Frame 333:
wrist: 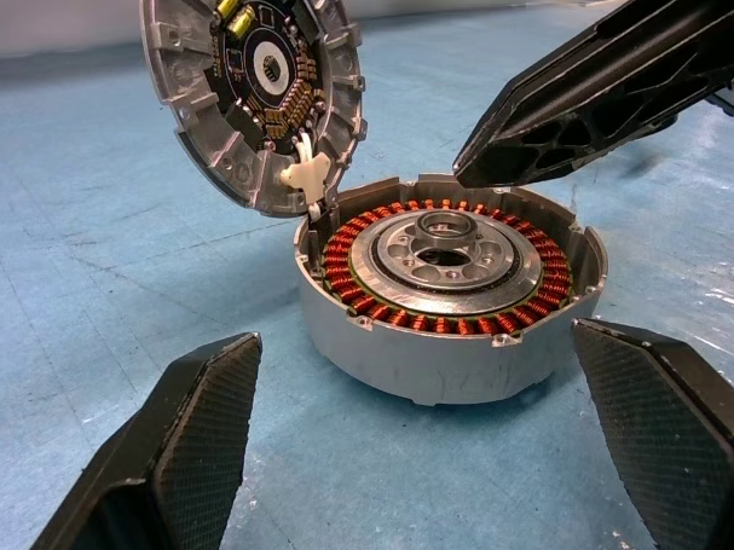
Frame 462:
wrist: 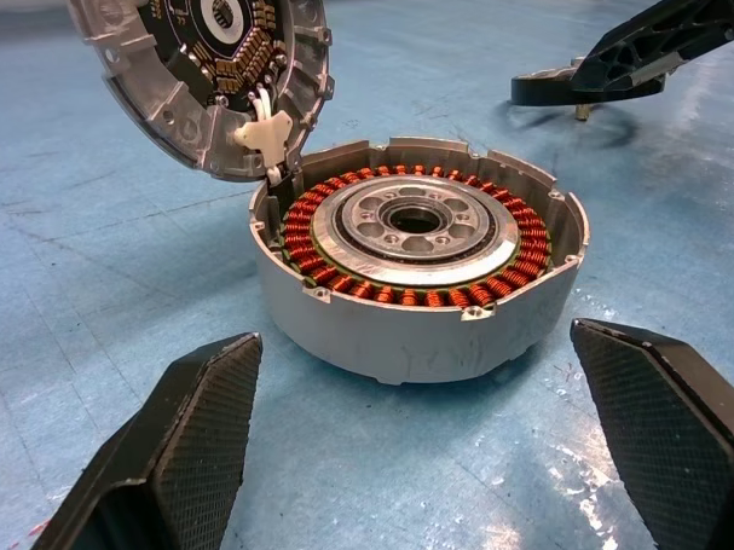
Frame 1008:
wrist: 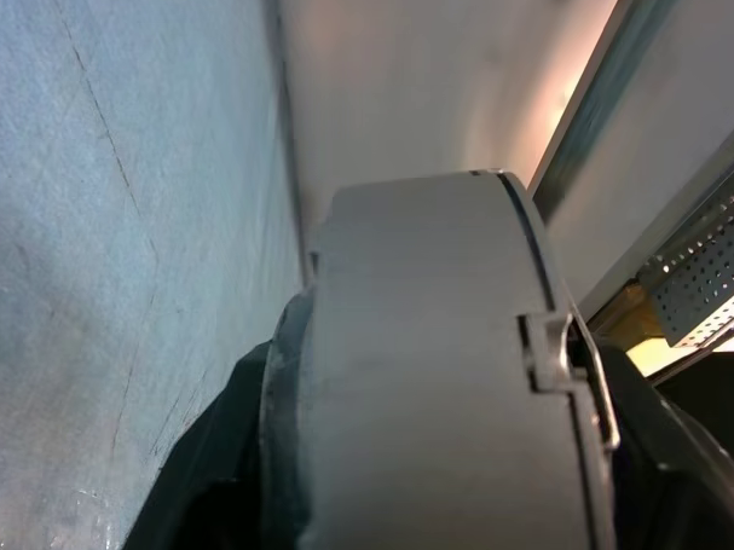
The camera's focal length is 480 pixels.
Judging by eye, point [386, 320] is 6.8 cm from the camera.
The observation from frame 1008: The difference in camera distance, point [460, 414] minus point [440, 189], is -2.5 cm.
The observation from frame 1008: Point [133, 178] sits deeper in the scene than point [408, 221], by 13.2 cm.
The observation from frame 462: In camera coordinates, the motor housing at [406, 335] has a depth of 10.4 cm.
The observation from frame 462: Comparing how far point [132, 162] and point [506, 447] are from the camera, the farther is point [132, 162].
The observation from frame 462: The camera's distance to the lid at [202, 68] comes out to 12.6 cm.
